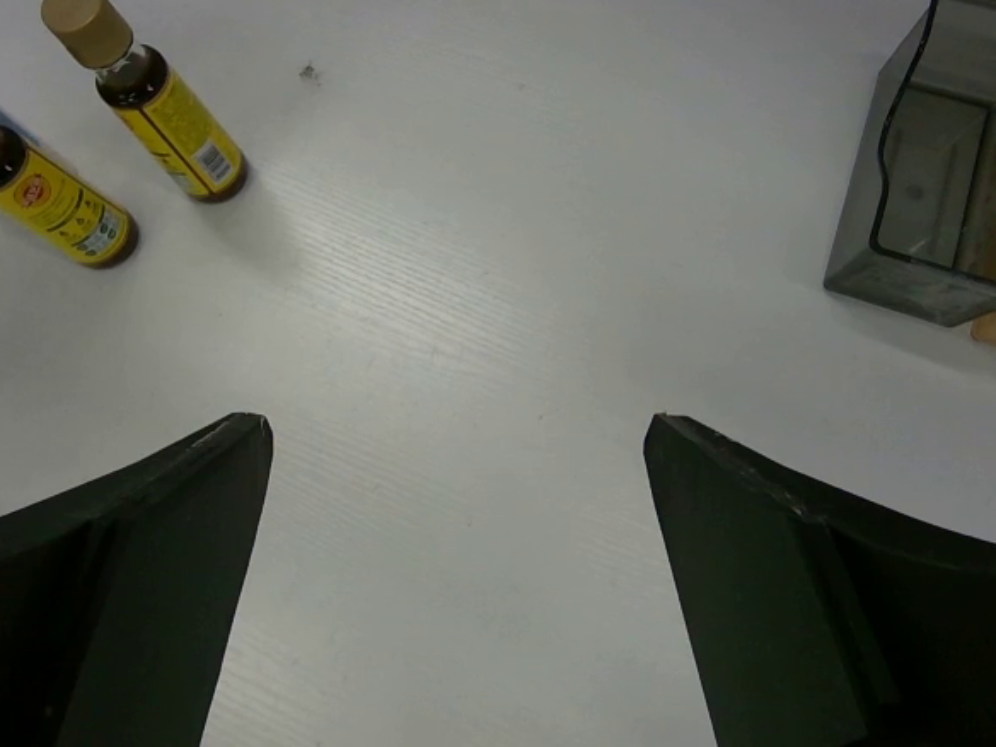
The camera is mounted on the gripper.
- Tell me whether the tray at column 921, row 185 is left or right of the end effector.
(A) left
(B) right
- B
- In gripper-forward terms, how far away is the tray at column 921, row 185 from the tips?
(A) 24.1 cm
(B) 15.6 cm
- A
